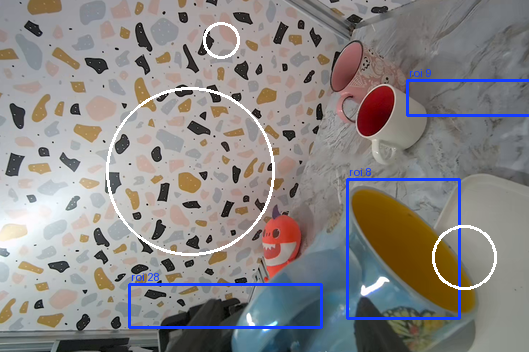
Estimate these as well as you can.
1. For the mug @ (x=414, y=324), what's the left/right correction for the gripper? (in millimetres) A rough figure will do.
right 58 millimetres
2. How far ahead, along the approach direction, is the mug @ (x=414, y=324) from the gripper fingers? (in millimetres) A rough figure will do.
~9 millimetres
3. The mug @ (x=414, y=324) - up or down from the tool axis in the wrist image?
down
